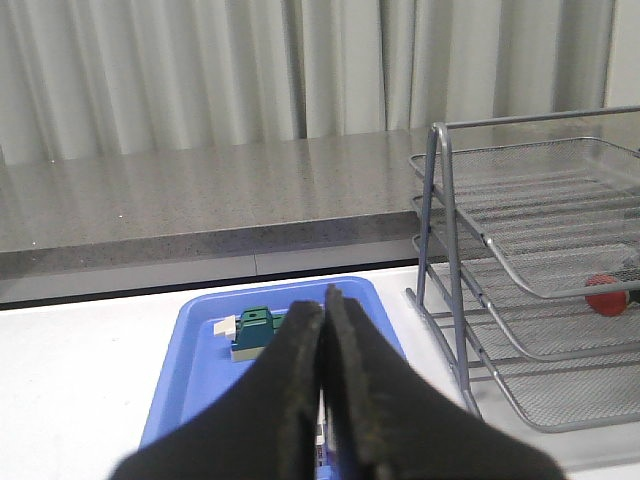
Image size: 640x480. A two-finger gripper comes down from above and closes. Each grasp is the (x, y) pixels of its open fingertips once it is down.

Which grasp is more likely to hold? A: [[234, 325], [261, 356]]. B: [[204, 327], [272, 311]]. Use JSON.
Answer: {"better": "A", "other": "misses"}

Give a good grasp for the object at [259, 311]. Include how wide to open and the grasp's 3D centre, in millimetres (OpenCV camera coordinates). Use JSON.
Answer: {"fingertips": [[210, 351], [282, 331]], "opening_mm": 88, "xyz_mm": [-89, 148, 591]}

